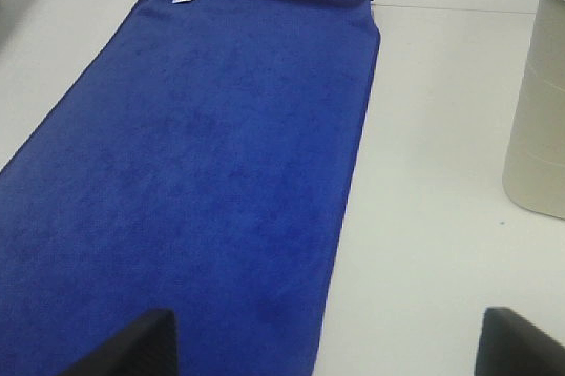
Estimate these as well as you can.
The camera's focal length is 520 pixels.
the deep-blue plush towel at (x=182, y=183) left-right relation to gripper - Left.
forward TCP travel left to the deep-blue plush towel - 0.365 m.
